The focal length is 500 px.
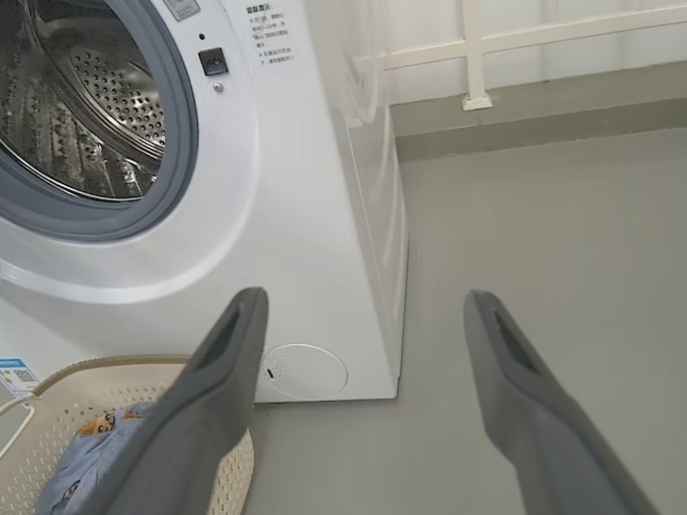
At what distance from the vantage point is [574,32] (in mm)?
1077

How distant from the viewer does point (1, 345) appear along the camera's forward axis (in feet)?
2.206

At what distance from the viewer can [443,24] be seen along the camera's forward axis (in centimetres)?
111.9

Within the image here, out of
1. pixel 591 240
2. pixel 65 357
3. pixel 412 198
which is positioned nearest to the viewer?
pixel 65 357

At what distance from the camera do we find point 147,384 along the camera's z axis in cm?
64.3

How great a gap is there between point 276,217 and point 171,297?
0.179 meters

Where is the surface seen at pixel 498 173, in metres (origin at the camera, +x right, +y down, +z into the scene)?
(0.338, -0.184, 1.083)

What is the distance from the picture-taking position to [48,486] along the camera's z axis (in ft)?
1.970

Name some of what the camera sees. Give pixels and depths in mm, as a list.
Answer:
- basket [7, 425]: 581 mm
- white railing [658, 16]: 1019 mm

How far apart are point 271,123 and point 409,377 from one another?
401mm

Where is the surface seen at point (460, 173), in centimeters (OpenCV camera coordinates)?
(26.4, -19.0, 111.8)

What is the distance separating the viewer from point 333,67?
420 millimetres

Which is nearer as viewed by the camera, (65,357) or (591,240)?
(65,357)

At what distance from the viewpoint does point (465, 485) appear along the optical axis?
0.544 m

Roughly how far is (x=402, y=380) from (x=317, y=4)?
1.563 ft

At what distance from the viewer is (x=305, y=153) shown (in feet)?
1.427

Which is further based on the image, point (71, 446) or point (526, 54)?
point (526, 54)

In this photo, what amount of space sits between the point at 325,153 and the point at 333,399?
33.9 centimetres
